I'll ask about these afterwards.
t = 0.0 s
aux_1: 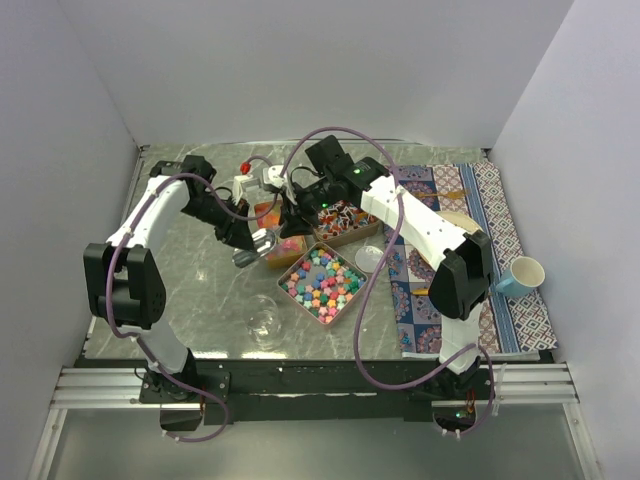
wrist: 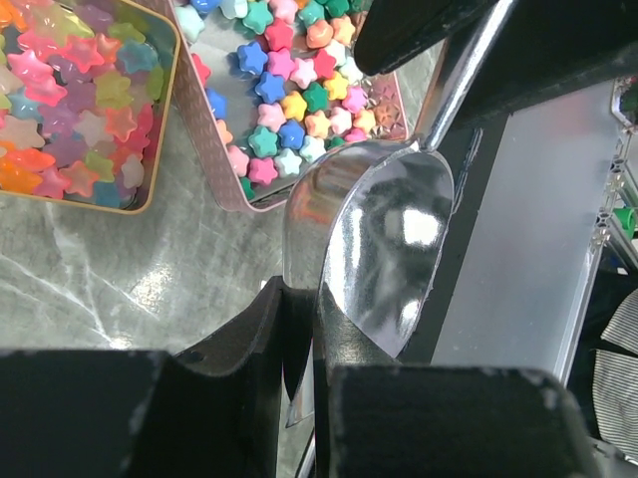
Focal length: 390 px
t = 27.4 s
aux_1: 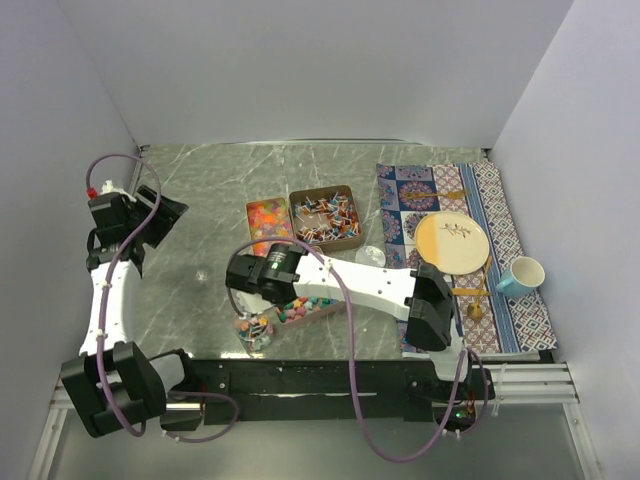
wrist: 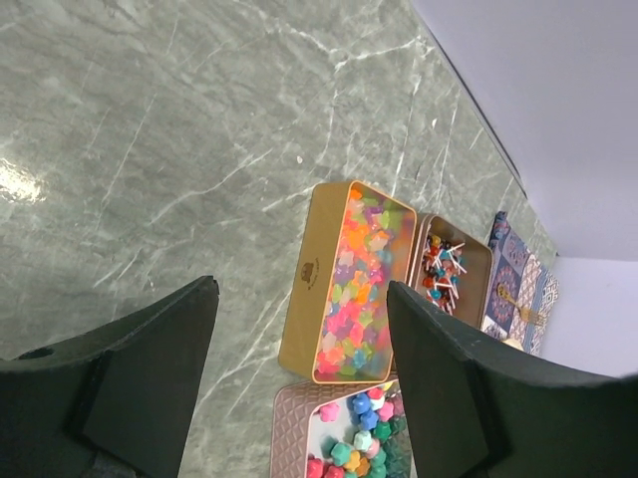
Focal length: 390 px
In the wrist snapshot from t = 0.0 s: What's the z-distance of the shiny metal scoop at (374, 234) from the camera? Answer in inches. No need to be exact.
Approx. 6 inches.

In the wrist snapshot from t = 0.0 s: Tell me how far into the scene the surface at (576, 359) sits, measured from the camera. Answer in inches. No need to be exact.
Approx. 28 inches.

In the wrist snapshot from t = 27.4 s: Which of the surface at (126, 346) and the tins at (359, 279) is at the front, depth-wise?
The surface at (126, 346).

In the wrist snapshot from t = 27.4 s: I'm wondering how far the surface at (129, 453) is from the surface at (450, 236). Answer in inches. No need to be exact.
Approx. 20 inches.

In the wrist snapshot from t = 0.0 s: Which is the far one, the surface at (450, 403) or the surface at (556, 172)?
The surface at (556, 172).

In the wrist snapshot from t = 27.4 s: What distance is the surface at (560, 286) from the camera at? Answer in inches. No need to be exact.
Approx. 37 inches.

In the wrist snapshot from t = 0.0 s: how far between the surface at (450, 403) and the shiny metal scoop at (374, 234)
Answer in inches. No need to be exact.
Approx. 4 inches.

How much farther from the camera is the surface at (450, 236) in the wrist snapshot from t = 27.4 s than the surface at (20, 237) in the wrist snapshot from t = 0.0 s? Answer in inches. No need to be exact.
12 inches.

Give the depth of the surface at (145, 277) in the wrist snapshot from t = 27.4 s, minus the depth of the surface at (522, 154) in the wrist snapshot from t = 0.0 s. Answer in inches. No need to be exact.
-11 inches.

